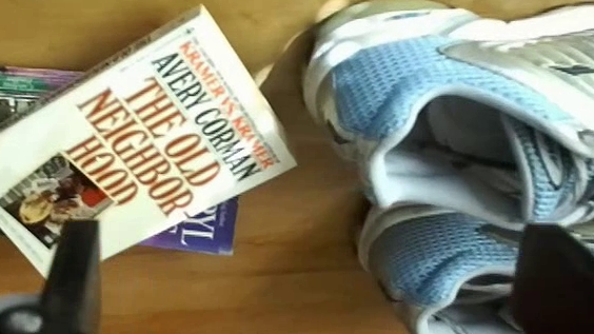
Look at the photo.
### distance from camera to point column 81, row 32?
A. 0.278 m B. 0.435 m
B

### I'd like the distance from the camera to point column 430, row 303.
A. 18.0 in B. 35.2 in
A

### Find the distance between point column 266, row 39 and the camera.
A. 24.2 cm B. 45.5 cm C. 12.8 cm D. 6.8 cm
B

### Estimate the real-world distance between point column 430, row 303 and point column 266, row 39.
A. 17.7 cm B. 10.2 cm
A

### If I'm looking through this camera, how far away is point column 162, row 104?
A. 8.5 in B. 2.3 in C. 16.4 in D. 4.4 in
C

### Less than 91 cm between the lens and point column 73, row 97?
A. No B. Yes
B

